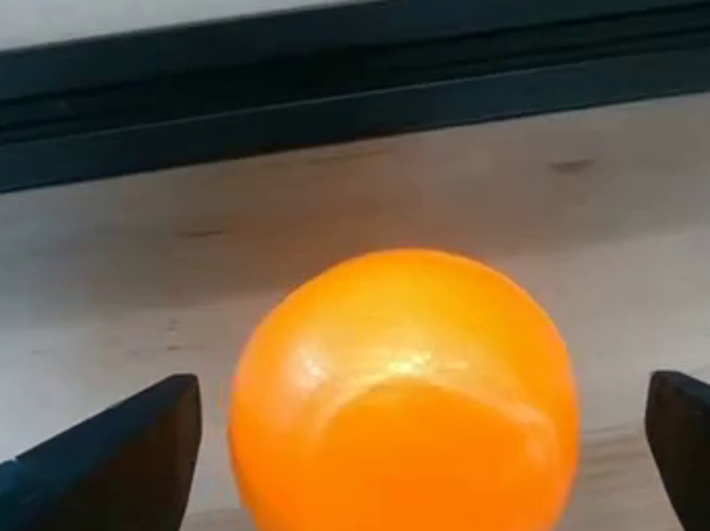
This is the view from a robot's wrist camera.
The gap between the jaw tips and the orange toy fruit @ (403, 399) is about 3cm.
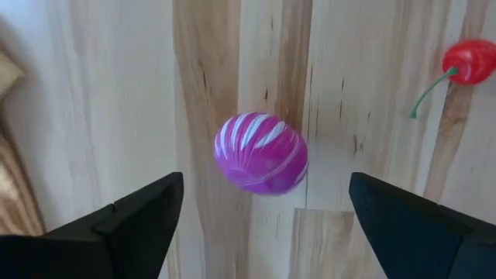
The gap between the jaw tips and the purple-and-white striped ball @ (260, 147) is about 3cm.
